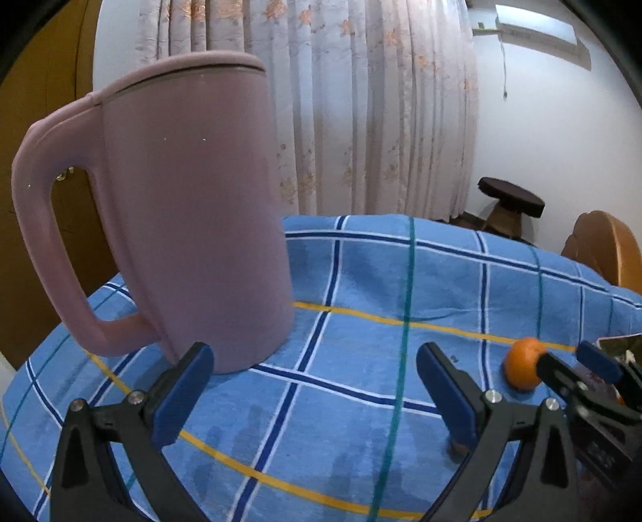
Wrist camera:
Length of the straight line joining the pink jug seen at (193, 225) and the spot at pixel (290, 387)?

about 12.8cm

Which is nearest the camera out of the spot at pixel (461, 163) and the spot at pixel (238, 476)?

the spot at pixel (238, 476)

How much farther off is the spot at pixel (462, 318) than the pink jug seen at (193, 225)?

about 8.1cm

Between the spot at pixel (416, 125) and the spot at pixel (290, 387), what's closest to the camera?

the spot at pixel (290, 387)

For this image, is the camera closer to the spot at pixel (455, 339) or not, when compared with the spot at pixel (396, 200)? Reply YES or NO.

YES

